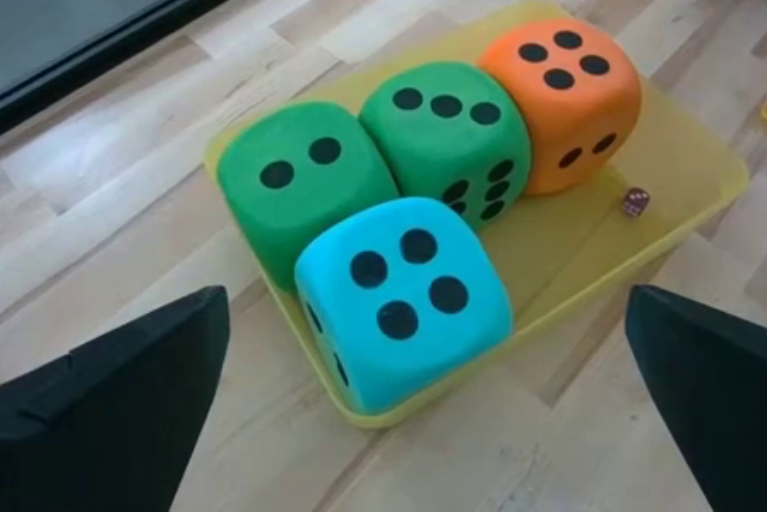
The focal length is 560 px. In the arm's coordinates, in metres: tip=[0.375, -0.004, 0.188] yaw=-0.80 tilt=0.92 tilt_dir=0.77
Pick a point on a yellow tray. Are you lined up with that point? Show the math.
Yellow tray: at (694, 189)
Going straight down, the gripper lands at: (405, 462)
Offset right in the picture ≈ 0.197 m
Offset up in the picture ≈ 0.166 m
Picture right, in the arm's axes = (cos(yaw), sin(yaw)) = (cos(-0.80), sin(-0.80)) = (0.697, -0.717)
Picture up, in the arm's axes = (-sin(yaw), cos(yaw)) = (0.717, 0.697)
Move = offset right · picture right + offset up · picture up = 0.197 · (0.697, -0.717) + 0.166 · (0.717, 0.697) = (0.256, -0.026) m
New position = tip + move = (0.375, -0.004) + (0.256, -0.026) = (0.631, -0.030) m
Length of the move = √(0.256² + (-0.026)²) = 0.257 m
Lined up (within 0.02 m)? 0.257 ≥ 0.02, so no
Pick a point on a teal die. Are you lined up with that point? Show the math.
Teal die: at (403, 290)
Going straight down, the gripper lands at: (405, 462)
Offset right in the picture ≈ -0.002 m
Offset up in the picture ≈ 0.055 m
Picture right, in the arm's axes = (cos(yaw), sin(yaw)) = (cos(-0.80), sin(-0.80)) = (0.697, -0.717)
Picture up, in the arm's axes = (-sin(yaw), cos(yaw)) = (0.717, 0.697)
Move = offset right · picture right + offset up · picture up = -0.002 · (0.697, -0.717) + 0.055 · (0.717, 0.697) = (0.038, 0.040) m
New position = tip + move = (0.375, -0.004) + (0.038, 0.040) = (0.413, 0.036) m
Length of the move = √(0.038² + 0.040²) = 0.055 m
Lined up (within 0.02 m)? 0.055 ≥ 0.02, so no
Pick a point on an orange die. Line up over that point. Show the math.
Orange die: at (565, 76)
Going straight down, the gripper lands at: (405, 462)
Offset right in the picture ≈ 0.093 m
Offset up in the picture ≈ 0.189 m
Picture right, in the arm's axes = (cos(yaw), sin(yaw)) = (cos(-0.80), sin(-0.80)) = (0.697, -0.717)
Picture up, in the arm's axes = (-sin(yaw), cos(yaw)) = (0.717, 0.697)
Move = offset right · picture right + offset up · picture up = 0.093 · (0.697, -0.717) + 0.189 · (0.717, 0.697) = (0.200, 0.065) m
New position = tip + move = (0.375, -0.004) + (0.200, 0.065) = (0.575, 0.061) m
Length of the move = √(0.200² + 0.065²) = 0.210 m
Lined up already (within 0.02 m)? 0.210 ≥ 0.02, so no
